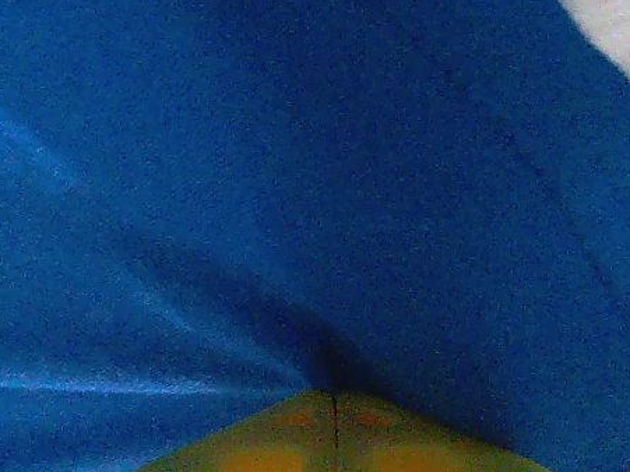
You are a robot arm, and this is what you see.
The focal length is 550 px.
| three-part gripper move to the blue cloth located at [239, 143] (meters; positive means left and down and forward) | [+0.015, -0.046, +0.008] |
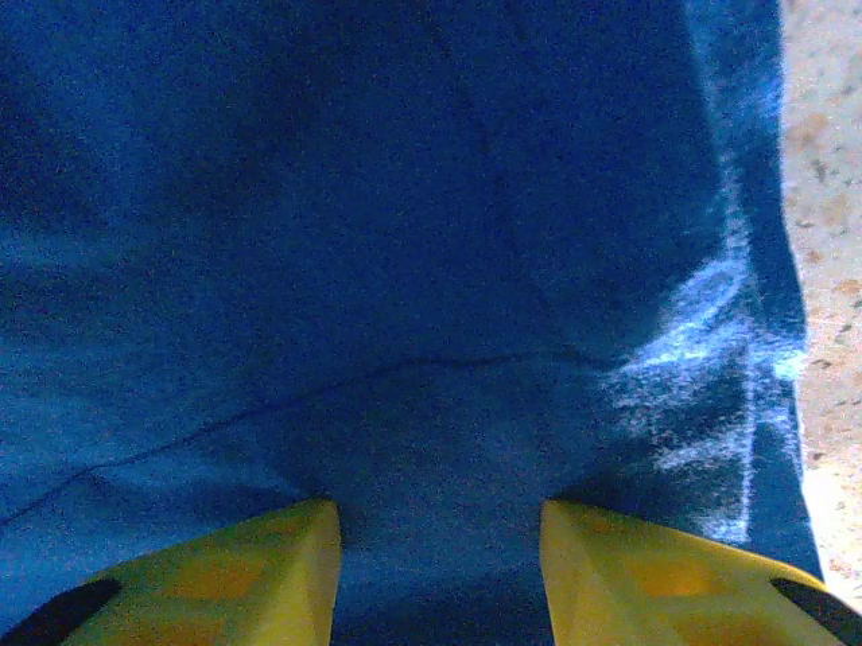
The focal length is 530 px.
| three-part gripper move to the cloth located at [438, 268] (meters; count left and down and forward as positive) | [+0.001, -0.050, -0.008] |
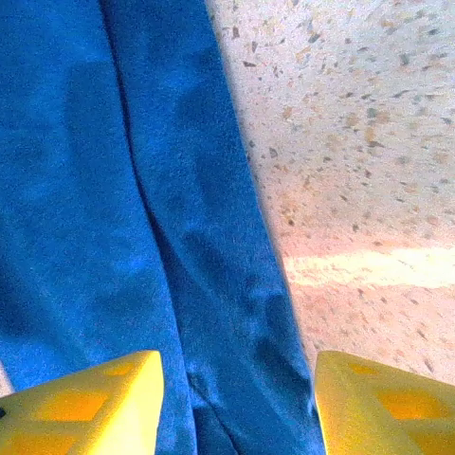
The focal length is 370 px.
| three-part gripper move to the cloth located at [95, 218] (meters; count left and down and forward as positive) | [+0.058, -0.009, +0.071] |
